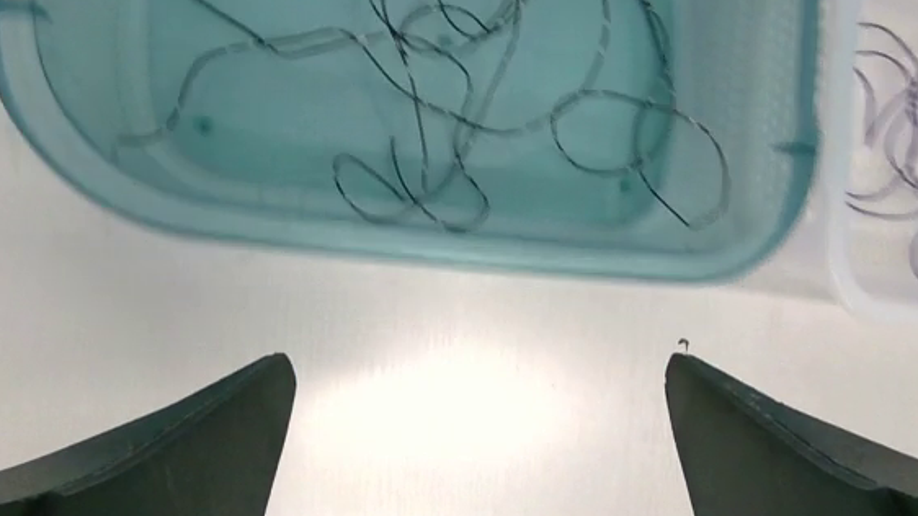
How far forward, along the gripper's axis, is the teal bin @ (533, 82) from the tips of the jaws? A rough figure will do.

Around 25 cm to go.

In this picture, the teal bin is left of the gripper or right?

Right, I think.

